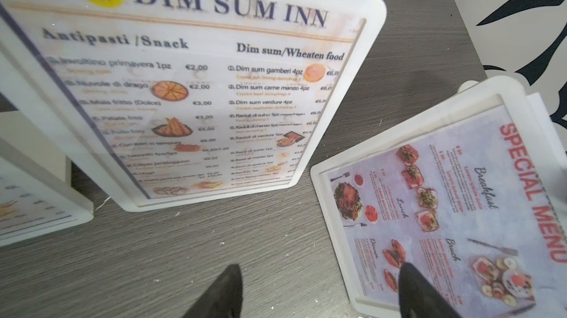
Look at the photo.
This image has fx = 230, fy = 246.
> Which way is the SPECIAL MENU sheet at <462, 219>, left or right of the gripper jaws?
That's right.
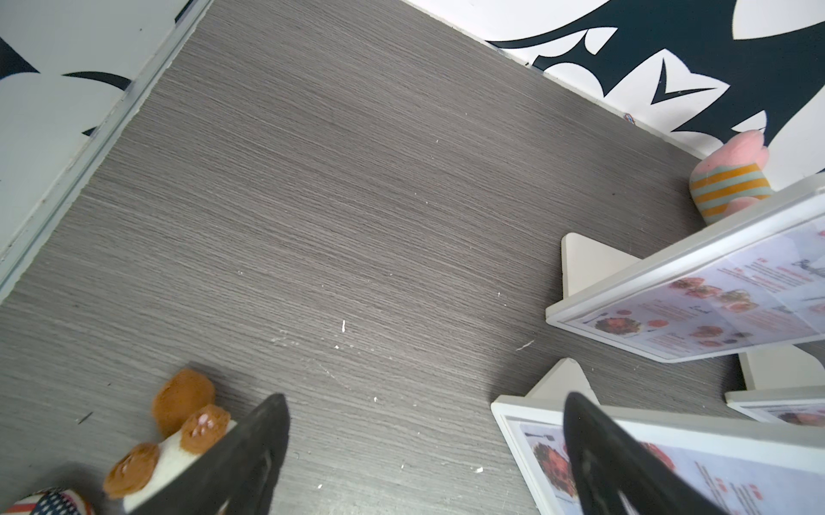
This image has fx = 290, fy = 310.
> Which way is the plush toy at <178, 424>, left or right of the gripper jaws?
That's left.
